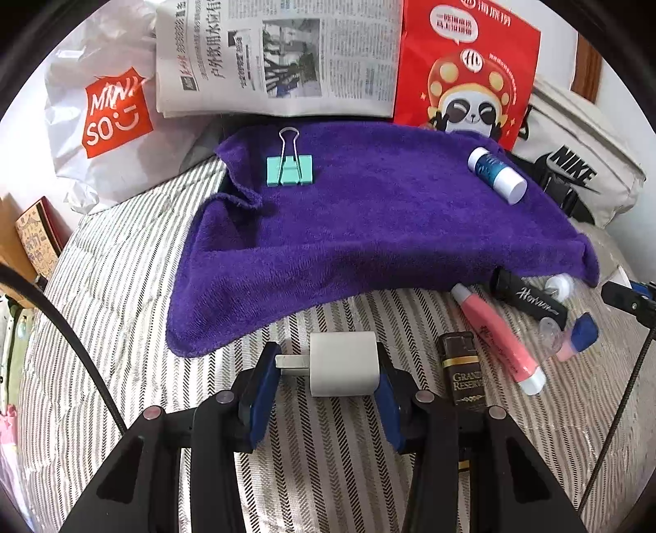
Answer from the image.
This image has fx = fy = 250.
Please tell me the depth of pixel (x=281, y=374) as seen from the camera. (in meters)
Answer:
About 0.121m
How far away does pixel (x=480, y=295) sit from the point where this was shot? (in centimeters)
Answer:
About 14.9cm
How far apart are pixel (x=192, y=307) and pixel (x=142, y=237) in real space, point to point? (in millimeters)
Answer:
About 132mm
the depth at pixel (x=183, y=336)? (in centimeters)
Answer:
About 12.1cm
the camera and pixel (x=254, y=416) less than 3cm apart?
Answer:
No
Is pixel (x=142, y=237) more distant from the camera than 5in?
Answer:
Yes
